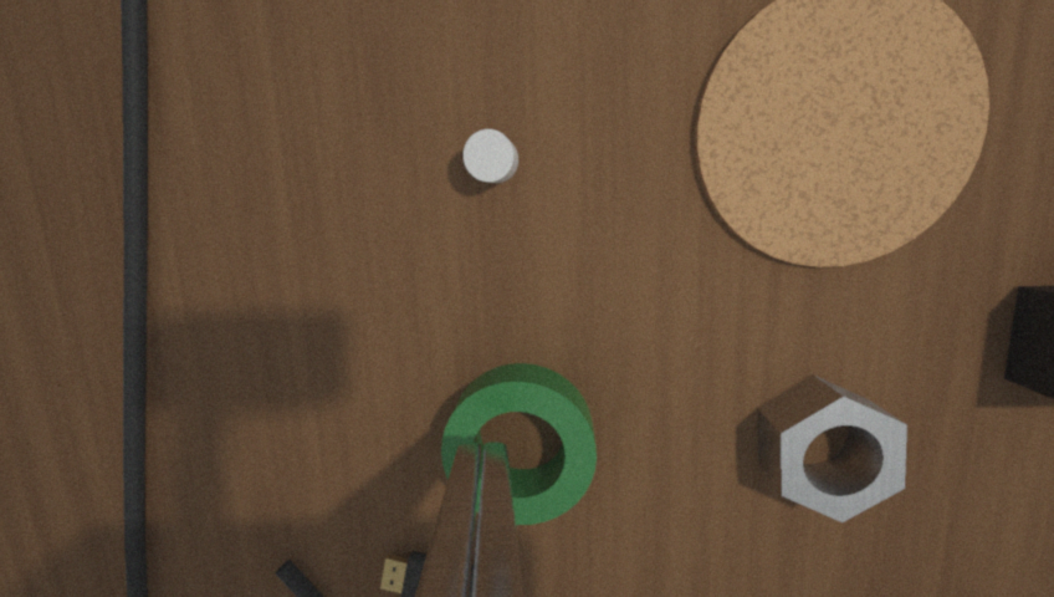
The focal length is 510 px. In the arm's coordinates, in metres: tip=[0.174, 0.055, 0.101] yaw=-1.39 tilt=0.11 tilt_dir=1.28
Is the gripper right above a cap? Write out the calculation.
Cap: at (490, 156)
Where the gripper would land: (497, 402)
Error right in the image ~ 0.003 m
Error up in the image ~ 0.087 m
Image right, in the arm's axes = (cos(yaw), sin(yaw)) = (cos(-1.39), sin(-1.39)) = (0.180, -0.984)
Image up, in the arm's axes = (-sin(yaw), cos(yaw)) = (0.984, 0.180)
Move = error right * image right + error up * image up = 0.003 * (0.180, -0.984) + 0.087 * (0.984, 0.180) = (0.086, 0.013) m
Goal = tip + move = (0.174, 0.055) + (0.086, 0.013) = (0.260, 0.068) m
Length of the move = sqrt(0.086**2 + 0.013**2) = 0.087 m
Lined up (within 0.02 m)? 0.087 >= 0.02, so no
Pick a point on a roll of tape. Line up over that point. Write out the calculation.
Roll of tape: at (546, 401)
Where the gripper would land: (497, 402)
Error right in the image ~ 0.019 m
Error up in the image ~ 0.009 m
Image right, in the arm's axes = (cos(yaw), sin(yaw)) = (cos(-1.39), sin(-1.39)) = (0.180, -0.984)
Image up, in the arm's axes = (-sin(yaw), cos(yaw)) = (0.984, 0.180)
Move = error right * image right + error up * image up = 0.019 * (0.180, -0.984) + 0.009 * (0.984, 0.180) = (0.012, -0.017) m
Goal = tip + move = (0.174, 0.055) + (0.012, -0.017) = (0.186, 0.038) m
Length of the move = sqrt(0.012**2 + (-0.017)**2) = 0.021 m
Lined up to begin with (within 0.02 m)? 0.021 >= 0.02, so no
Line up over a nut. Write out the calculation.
Nut: at (850, 468)
Where the gripper would land: (497, 402)
Error right in the image ~ 0.124 m
Error up in the image ~ -0.020 m
Image right, in the arm's axes = (cos(yaw), sin(yaw)) = (cos(-1.39), sin(-1.39)) = (0.180, -0.984)
Image up, in the arm's axes = (-sin(yaw), cos(yaw)) = (0.984, 0.180)
Move = error right * image right + error up * image up = 0.124 * (0.180, -0.984) + (-0.020) * (0.984, 0.180) = (0.003, -0.126) m
Goal = tip + move = (0.174, 0.055) + (0.003, -0.126) = (0.177, -0.071) m
Length of the move = sqrt(0.003**2 + (-0.126)**2) = 0.126 m
Lined up to begin with (within 0.02 m)? 0.126 >= 0.02, so no
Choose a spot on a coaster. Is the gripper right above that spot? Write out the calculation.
Coaster: at (840, 126)
Where the gripper would land: (497, 402)
Error right in the image ~ 0.112 m
Error up in the image ~ 0.094 m
Image right, in the arm's axes = (cos(yaw), sin(yaw)) = (cos(-1.39), sin(-1.39)) = (0.180, -0.984)
Image up, in the arm's axes = (-sin(yaw), cos(yaw)) = (0.984, 0.180)
Move = error right * image right + error up * image up = 0.112 * (0.180, -0.984) + 0.094 * (0.984, 0.180) = (0.113, -0.093) m
Goal = tip + move = (0.174, 0.055) + (0.113, -0.093) = (0.287, -0.038) m
Length of the move = sqrt(0.113**2 + (-0.093)**2) = 0.146 m
Lined up (within 0.02 m)? 0.146 >= 0.02, so no
